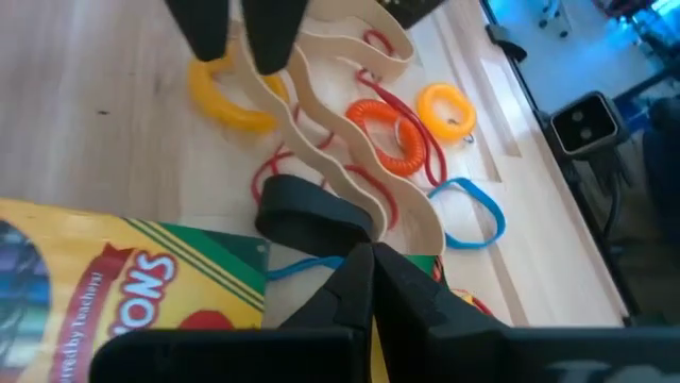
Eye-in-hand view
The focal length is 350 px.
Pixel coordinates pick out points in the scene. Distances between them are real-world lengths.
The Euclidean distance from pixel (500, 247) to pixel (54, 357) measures 8.8 inches.
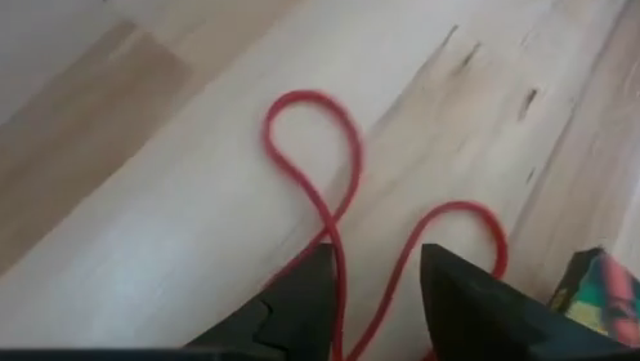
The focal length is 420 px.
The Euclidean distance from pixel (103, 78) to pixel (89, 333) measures 2.1 inches.
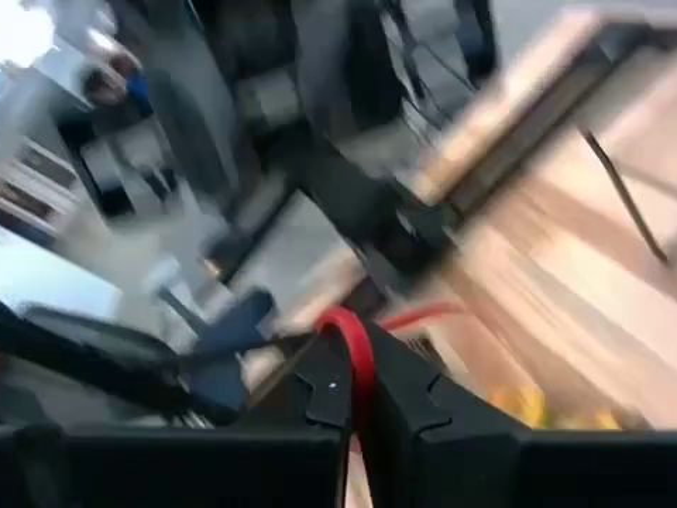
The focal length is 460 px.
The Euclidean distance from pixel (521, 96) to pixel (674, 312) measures 14.6 inches.
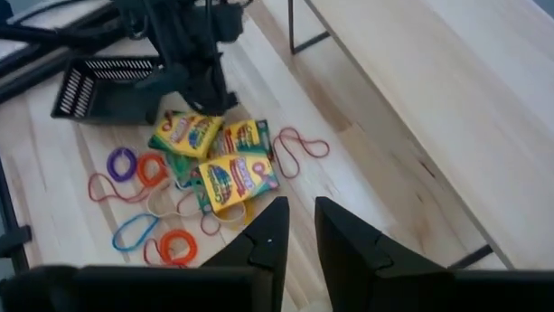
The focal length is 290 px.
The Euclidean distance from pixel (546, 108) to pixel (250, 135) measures 13.3 inches.
